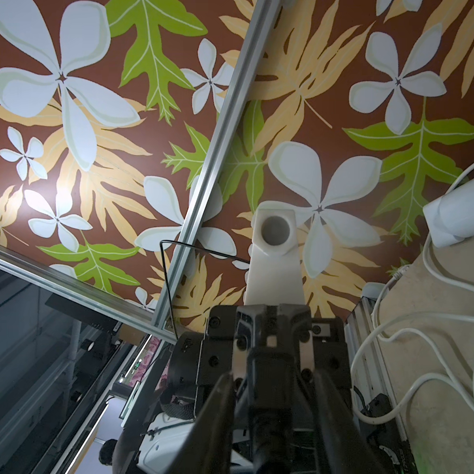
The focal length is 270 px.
Across and up/down, how far is the black plug @ (x=270, y=393) from where the TCP is pointing? No need to be exact. Answer in a sentence.
Jog 0 mm left and 1 mm down.
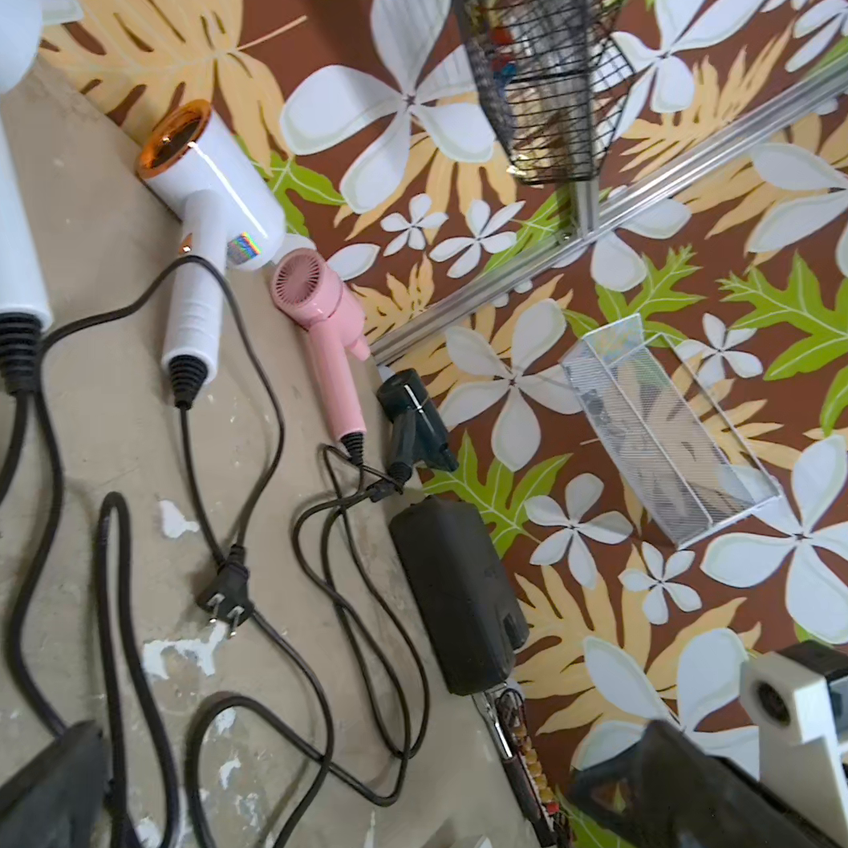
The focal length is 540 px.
Across and up/down, how far is the holographic sticker @ (x=245, y=246) from where the TCP is pointing? No need to be exact. Answer in a sentence.
Jog 115 mm left and 24 mm up.
